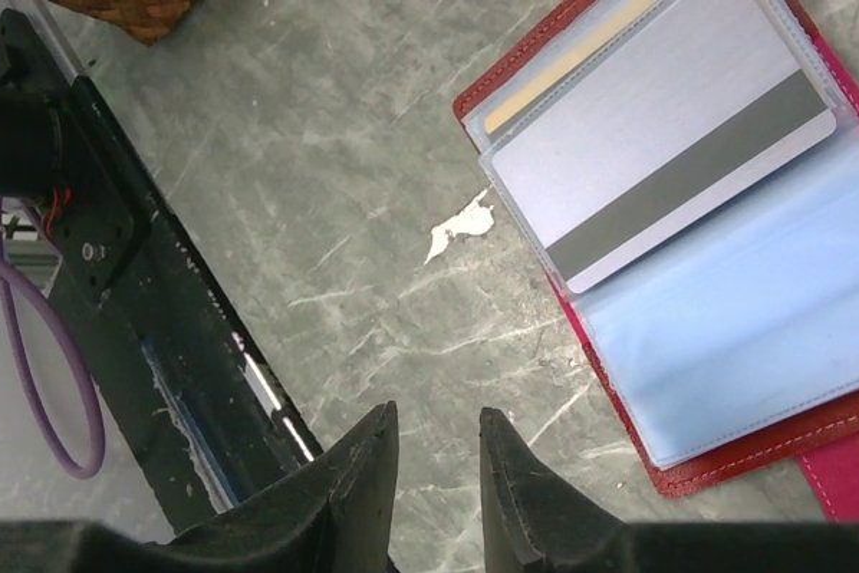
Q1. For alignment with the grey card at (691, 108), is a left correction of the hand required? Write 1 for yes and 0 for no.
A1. 0

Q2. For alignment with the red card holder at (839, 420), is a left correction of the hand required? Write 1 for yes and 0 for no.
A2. 0

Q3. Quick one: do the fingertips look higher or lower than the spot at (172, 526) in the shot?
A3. The fingertips are higher in the shot.

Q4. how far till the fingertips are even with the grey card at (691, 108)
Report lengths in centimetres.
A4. Still 8.2 cm.

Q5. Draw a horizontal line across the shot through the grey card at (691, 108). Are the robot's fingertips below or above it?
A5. The robot's fingertips appear below the grey card at (691, 108) in the shot.

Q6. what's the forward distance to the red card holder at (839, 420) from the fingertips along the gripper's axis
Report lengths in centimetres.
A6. Looks like 1.3 cm.

